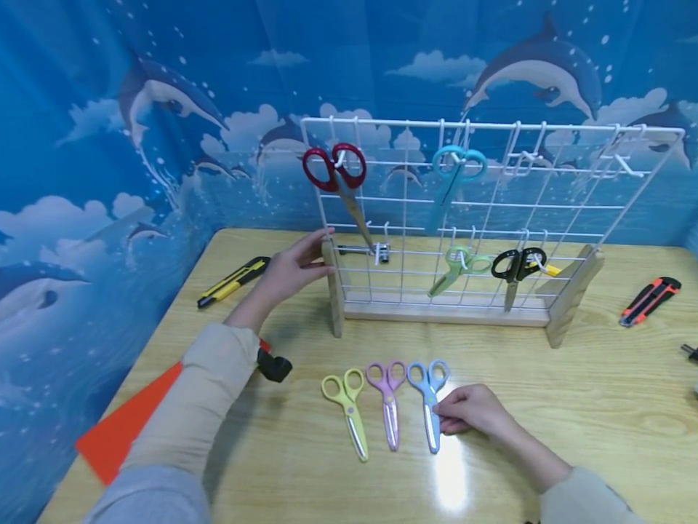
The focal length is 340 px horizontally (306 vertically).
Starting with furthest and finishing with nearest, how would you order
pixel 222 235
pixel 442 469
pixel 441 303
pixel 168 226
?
pixel 222 235, pixel 168 226, pixel 441 303, pixel 442 469

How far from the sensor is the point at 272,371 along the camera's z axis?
433 millimetres

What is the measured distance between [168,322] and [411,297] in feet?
1.385

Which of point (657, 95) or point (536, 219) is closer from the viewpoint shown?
point (657, 95)

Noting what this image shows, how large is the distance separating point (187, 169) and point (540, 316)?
69.4 cm

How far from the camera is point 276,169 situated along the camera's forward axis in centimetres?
65.6

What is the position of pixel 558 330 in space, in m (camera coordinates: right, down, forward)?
(0.327, 0.119, 0.502)

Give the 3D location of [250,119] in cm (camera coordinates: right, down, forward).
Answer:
(-16.2, -26.1, 60.1)

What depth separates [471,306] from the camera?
560 mm

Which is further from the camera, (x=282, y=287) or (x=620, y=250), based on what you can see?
(x=620, y=250)

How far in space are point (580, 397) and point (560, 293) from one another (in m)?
0.168

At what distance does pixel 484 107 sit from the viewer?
0.497 m

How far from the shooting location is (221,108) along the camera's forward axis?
0.595 m

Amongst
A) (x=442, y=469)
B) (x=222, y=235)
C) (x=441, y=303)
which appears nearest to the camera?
(x=442, y=469)

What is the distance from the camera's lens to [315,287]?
65.0cm

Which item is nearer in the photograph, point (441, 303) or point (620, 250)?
point (441, 303)

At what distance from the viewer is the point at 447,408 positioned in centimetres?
45.5

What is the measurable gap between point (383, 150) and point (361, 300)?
0.288 m

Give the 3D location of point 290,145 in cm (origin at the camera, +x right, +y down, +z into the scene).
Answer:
(-10.0, -22.7, 62.5)

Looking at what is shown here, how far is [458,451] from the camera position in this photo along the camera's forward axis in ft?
1.452

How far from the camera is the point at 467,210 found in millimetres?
652

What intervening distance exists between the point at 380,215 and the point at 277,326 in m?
0.310

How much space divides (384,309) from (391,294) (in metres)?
0.030
